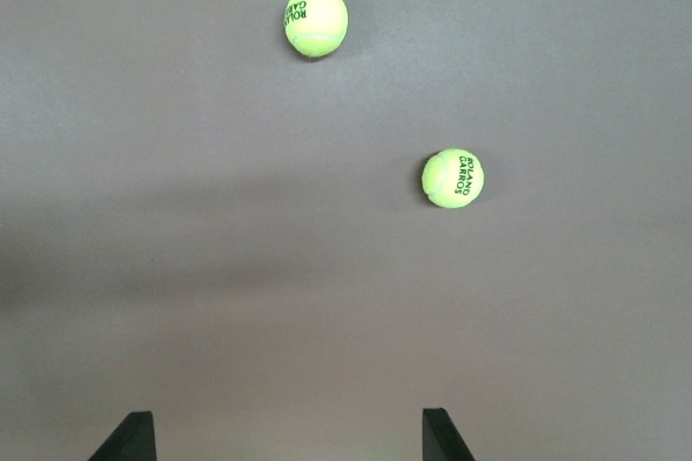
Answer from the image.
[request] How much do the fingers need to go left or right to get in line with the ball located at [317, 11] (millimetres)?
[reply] 13 millimetres right.
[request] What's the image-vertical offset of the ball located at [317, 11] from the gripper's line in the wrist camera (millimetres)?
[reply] 265 millimetres up.
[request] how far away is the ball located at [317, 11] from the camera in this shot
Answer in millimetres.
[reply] 454 millimetres.
